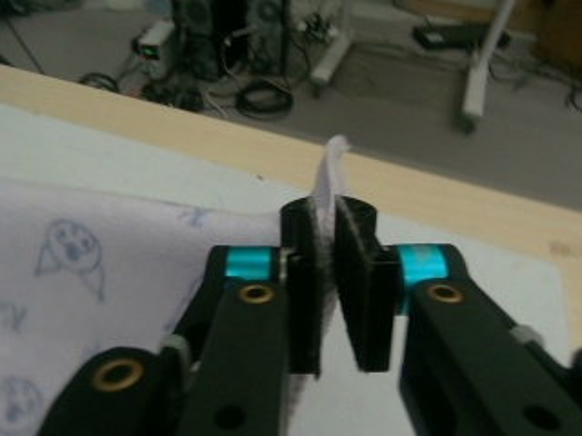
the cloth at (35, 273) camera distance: 16 cm
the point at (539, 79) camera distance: 172 cm
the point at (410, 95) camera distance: 160 cm
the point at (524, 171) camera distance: 131 cm
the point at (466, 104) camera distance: 144 cm
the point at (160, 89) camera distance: 151 cm
